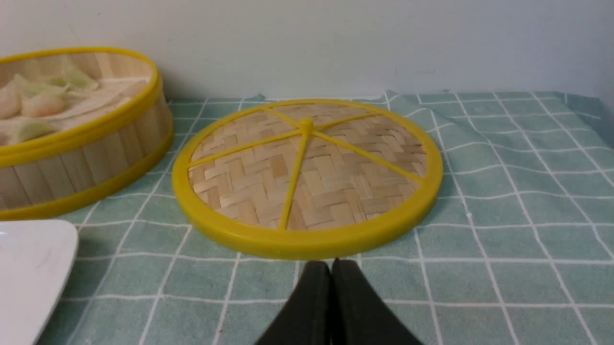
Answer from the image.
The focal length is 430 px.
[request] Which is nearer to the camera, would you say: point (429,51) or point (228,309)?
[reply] Point (228,309) is closer to the camera.
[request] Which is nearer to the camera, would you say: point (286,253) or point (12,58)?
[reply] Point (286,253) is closer to the camera.
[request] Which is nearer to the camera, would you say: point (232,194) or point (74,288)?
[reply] Point (74,288) is closer to the camera.
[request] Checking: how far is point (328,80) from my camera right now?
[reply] That's 546mm.
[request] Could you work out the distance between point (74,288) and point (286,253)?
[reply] It's about 147mm.
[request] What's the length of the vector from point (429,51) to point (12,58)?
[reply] roughly 472mm
